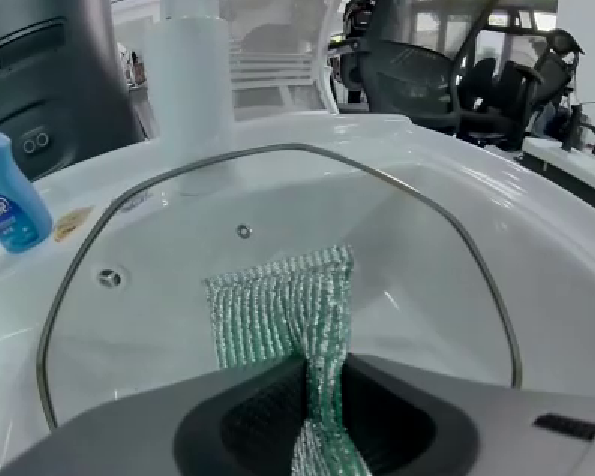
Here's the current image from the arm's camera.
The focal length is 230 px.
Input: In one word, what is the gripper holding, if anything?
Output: Cloth
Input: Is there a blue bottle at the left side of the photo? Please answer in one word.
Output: Yes
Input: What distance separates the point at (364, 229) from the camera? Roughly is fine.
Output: 207 millimeters
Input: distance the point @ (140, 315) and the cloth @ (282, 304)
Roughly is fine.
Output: 139 millimeters
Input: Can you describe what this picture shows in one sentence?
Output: A gripper holds a shiny green and silver cloth over a white sink basin, with a blue bottle at the left and office chairs in the background.
